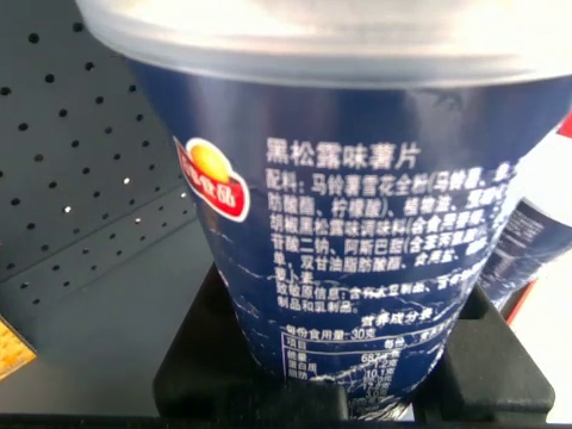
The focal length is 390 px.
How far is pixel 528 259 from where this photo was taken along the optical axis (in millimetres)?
206

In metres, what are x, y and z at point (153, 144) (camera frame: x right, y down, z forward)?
(-0.106, -0.056, 0.314)

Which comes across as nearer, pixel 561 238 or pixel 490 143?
pixel 490 143

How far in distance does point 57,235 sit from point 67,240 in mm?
10

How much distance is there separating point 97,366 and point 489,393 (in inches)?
12.17

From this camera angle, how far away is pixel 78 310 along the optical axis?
0.328 metres

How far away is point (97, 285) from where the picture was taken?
34.4cm

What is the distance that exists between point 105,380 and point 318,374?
0.937ft

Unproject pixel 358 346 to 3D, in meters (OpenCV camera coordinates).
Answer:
(0.011, 0.021, 0.061)

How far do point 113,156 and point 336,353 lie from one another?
0.922 ft

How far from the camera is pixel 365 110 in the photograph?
0.120ft

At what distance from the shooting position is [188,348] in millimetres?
76

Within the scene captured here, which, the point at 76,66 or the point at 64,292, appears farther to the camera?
the point at 64,292

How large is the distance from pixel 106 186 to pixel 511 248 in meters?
0.281

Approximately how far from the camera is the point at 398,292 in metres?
0.053

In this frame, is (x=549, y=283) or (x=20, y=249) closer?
(x=20, y=249)

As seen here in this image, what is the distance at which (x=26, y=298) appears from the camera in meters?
0.303

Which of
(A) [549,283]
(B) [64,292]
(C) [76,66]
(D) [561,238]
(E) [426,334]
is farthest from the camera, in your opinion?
(A) [549,283]

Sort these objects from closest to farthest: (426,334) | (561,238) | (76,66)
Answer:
(426,334)
(561,238)
(76,66)

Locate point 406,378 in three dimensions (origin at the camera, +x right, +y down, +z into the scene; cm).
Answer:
(2.2, 3.0, 7.0)

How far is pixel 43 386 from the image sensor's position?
287 millimetres

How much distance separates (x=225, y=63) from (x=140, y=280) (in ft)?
1.152

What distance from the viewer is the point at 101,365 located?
0.302 meters
